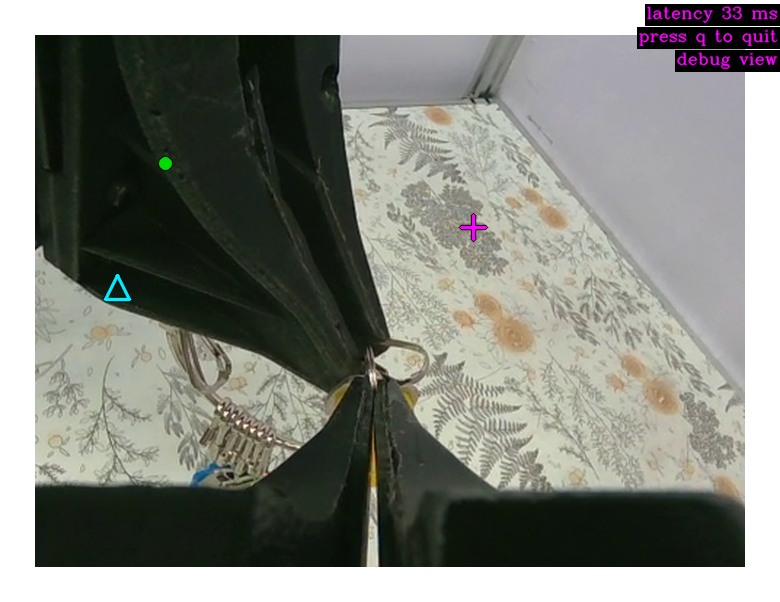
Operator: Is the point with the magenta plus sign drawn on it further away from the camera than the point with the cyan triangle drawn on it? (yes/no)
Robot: Yes
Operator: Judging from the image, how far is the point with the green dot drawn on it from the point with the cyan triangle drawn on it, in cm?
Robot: 6.7 centimetres
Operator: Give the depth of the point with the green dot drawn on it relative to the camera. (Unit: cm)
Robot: 8.9 centimetres
